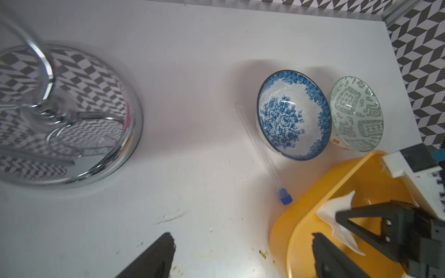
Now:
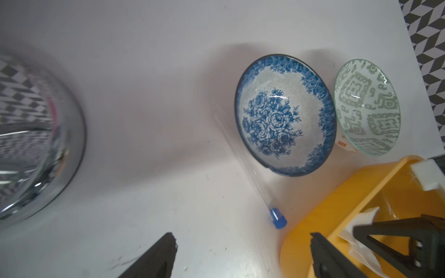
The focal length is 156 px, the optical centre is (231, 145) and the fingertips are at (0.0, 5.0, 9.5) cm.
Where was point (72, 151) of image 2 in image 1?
[135, 136]
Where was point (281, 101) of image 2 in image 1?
[288, 106]
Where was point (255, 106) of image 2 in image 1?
[268, 108]
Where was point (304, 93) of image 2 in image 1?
[307, 100]
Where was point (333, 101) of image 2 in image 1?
[329, 107]
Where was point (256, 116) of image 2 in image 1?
[269, 116]
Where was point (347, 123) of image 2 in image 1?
[341, 127]
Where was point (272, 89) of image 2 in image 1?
[282, 95]
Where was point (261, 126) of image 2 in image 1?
[272, 124]
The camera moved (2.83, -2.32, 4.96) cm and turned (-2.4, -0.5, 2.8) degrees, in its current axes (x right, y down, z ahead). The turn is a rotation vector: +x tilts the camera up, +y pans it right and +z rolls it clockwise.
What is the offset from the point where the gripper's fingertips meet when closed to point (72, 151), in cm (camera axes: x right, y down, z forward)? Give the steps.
Same point in image 1: (135, 136)
Lens distortion: small
Corrected for the turn = (135, 136) rotated by (2.4, 0.5, -2.8) degrees = (136, 134)
Parallax in x = 136 - 72 = 64 px
Pixels from centre = 136 - 231 = -95 px
Depth = (focal length * move right - pixels from centre * move ahead) / parallax = (156 * 2.83 - (-95) * 4.96) / 64 = (441.48 - (-471.2)) / 64 = 912.68 / 64 = 14.3 cm
Right of the camera = (x - centre x) * depth / focal length = (72 - 231) * 14.3 / 156 = -14.6 cm
Down from the camera = (y - centre y) * depth / focal length = (151 - 145) * 14.3 / 156 = 0.6 cm
From the fingertips = (right, down, depth) - fingertips = (-14.6, 0.6, 14.3) - (0.0, 5.0, 9.5) = (-14.6, -4.4, 4.8) cm
Between the fingers? no
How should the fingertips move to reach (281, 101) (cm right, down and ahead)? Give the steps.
Same point in image 1: (288, 106)
Lens distortion: small
Corrected for the turn = (288, 106) rotated by (2.4, 0.5, -2.8) degrees = (288, 96)
Parallax in x = 288 - 281 = 7 px, too small to triangulate
Depth by eye ≈ 20.9 cm
Right of the camera ≈ 6.6 cm
Down from the camera ≈ -5.6 cm
From the fingertips = (right, down, depth) - fingertips = (6.6, -5.6, 20.9) - (0.0, 5.0, 9.5) = (6.6, -10.6, 11.4) cm
Between the fingers? no
